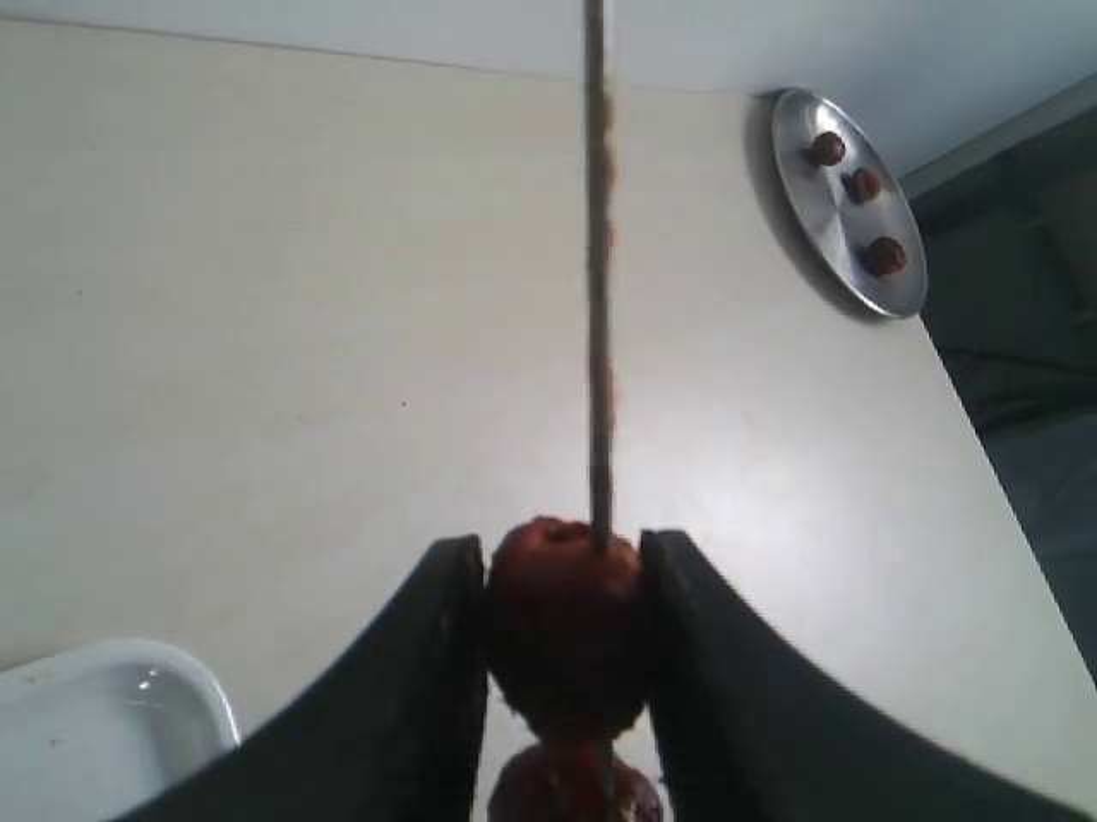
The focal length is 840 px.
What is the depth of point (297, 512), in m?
0.29
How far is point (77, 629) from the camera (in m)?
0.24
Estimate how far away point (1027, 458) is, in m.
2.04
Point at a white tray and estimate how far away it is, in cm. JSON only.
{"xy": [108, 720], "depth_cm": 23.2}
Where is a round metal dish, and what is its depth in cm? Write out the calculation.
Location: (840, 226)
Opposite edges: (786, 91), (911, 315)
Apparent span = √((911 - 786)² + (315 - 91)²) = 257 px
Actual span ≈ 20.3 cm
Depth = focal length × actual span / apparent span = 840 × 20.3 / 257 = 66.4 cm
